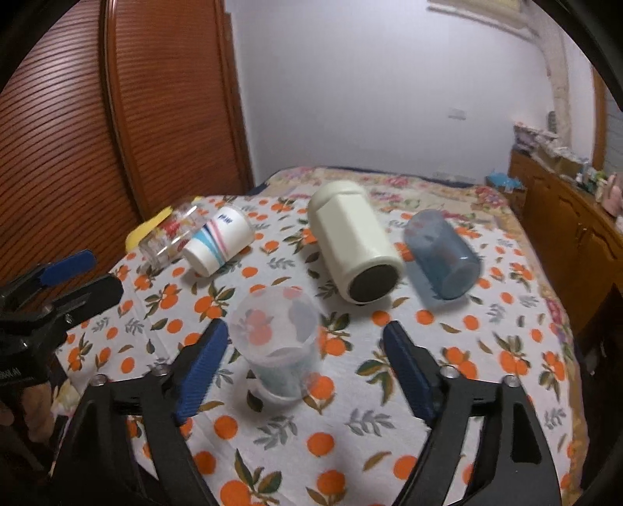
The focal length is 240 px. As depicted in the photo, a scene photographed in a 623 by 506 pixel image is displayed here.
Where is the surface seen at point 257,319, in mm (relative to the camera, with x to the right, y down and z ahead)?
(-31, 39, 147)

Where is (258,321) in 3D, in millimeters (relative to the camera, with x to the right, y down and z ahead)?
(-30, 40, 145)

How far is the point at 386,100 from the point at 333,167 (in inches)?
35.47

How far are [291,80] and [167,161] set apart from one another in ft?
5.076

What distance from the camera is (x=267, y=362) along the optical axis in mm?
126

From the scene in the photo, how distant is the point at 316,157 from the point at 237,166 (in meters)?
1.085

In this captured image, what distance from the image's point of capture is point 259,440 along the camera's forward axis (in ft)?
0.465

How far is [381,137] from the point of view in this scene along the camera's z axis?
1813 mm

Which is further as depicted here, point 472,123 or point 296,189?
point 472,123

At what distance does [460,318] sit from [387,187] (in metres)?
1.076

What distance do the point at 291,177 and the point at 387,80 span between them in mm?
1251

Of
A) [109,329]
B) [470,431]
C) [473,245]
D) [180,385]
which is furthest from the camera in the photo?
[473,245]

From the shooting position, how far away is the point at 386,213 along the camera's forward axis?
39.4 centimetres

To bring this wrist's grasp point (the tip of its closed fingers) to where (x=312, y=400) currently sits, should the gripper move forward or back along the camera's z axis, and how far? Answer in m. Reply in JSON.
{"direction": "forward", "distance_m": 0.039}

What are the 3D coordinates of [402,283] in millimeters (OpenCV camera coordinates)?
(114, 30, 264)

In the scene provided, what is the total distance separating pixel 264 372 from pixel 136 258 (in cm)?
35.2

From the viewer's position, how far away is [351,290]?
221mm

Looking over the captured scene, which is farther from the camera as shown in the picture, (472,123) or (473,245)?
(472,123)

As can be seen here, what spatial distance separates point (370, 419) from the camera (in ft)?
0.490

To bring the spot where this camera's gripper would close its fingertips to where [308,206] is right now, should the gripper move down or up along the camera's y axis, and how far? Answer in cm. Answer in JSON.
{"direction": "up", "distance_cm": 10.0}

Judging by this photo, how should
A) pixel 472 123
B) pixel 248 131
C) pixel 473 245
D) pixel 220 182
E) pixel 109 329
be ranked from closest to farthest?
pixel 109 329 < pixel 473 245 < pixel 220 182 < pixel 472 123 < pixel 248 131

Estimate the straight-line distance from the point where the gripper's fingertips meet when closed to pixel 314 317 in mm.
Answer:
13

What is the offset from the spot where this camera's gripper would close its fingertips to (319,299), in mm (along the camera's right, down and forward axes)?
(14, 8, 127)

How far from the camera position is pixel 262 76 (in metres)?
1.727

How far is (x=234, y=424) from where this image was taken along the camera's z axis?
15.1 cm

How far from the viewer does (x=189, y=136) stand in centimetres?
87.5
